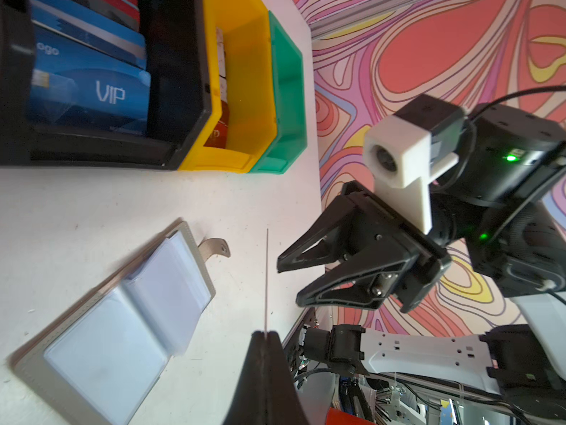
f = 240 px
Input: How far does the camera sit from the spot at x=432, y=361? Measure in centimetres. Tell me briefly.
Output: About 41.3 cm from the camera.
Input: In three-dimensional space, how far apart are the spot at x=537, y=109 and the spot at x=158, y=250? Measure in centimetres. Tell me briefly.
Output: My estimate is 82.8 cm.
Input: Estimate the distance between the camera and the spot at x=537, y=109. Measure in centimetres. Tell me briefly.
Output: About 59.8 cm from the camera.
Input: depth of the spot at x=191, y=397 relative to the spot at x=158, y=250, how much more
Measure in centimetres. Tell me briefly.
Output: Around 4.7 cm deeper.
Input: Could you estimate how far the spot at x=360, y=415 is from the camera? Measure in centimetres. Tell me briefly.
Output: I'd say 87.8 cm.
